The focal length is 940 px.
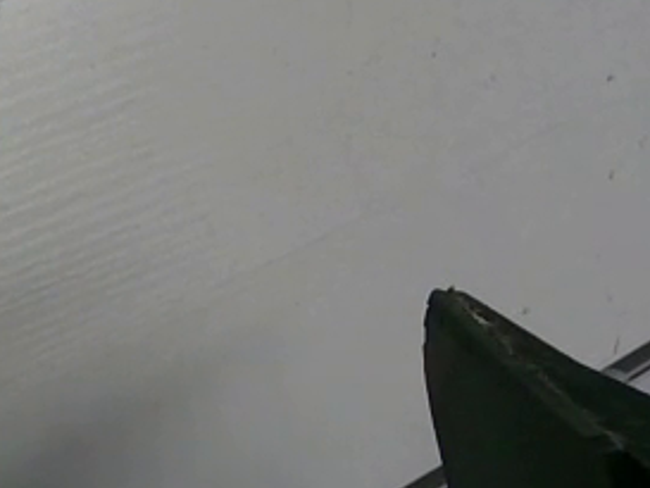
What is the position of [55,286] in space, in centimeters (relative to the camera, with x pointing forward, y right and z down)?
(26.0, -7.7, 1.2)

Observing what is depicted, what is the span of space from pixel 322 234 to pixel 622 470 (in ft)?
0.713

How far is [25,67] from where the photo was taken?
247 millimetres

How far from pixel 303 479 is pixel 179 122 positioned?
0.403ft

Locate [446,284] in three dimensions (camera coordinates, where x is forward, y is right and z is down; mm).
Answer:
(325, 40, 13)

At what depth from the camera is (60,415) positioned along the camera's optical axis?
0.265m

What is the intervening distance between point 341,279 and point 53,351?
95 millimetres

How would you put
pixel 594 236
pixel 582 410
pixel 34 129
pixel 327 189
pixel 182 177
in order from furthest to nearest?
1. pixel 594 236
2. pixel 327 189
3. pixel 182 177
4. pixel 34 129
5. pixel 582 410

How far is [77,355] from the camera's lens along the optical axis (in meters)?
0.265

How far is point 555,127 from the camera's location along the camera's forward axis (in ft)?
1.115

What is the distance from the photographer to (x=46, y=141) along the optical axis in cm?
25.3

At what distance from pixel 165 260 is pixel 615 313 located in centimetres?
17.9

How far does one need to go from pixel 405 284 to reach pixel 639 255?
0.103 meters

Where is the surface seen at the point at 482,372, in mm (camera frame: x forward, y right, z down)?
(124, 20, 16)

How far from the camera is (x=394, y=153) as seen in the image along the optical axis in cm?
30.9

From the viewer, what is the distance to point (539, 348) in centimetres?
11.9

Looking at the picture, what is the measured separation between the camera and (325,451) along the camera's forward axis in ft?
1.018

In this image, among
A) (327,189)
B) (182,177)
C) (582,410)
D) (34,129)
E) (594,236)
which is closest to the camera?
(582,410)

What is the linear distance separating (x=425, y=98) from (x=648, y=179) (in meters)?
0.104

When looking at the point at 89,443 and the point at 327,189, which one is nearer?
the point at 89,443

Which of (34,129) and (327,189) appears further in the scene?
(327,189)

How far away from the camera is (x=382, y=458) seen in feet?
1.056
